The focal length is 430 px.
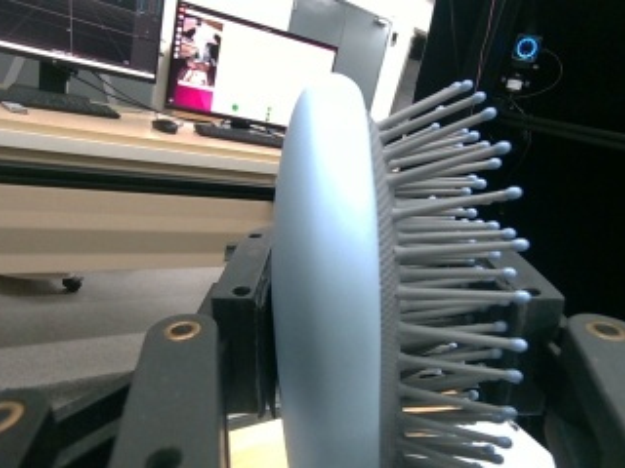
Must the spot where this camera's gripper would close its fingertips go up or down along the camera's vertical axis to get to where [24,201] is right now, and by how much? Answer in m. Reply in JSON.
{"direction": "up", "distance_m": 0.091}

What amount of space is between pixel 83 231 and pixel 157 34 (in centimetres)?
71.7

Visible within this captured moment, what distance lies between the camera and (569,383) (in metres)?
0.071

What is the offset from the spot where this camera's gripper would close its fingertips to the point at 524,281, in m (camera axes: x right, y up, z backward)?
(0.029, -0.002, 0.030)

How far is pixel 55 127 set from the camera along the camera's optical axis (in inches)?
42.22

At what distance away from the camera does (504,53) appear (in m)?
1.267

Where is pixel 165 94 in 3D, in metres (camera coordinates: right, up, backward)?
(-0.516, 0.490, -1.499)

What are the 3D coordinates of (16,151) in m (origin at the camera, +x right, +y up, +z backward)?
(-0.690, 0.194, -1.003)

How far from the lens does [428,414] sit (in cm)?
8.1

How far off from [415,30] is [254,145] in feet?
12.728

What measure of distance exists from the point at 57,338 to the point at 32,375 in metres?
0.189

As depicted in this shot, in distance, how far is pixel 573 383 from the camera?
2.70 inches

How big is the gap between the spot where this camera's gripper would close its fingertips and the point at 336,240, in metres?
0.046

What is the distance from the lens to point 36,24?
1282mm

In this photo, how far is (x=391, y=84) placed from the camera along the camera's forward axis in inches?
186.63

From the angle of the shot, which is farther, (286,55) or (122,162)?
(286,55)

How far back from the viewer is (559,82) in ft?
3.947

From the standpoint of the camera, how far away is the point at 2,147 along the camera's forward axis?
38.69 inches

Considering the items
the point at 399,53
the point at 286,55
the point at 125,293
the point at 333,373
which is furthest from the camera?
the point at 399,53

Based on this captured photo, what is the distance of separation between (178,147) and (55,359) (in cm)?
77.2

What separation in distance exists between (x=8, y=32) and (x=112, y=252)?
712 mm

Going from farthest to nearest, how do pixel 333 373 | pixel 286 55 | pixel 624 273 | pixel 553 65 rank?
pixel 286 55, pixel 553 65, pixel 624 273, pixel 333 373

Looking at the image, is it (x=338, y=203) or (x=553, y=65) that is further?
(x=553, y=65)

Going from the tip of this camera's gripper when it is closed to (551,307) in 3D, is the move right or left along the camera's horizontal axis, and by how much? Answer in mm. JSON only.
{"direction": "right", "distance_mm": 33}

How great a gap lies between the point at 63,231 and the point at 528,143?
1.394 meters

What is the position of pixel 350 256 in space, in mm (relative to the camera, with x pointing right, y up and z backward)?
(6, -4, -68)

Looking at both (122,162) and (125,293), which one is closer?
(122,162)
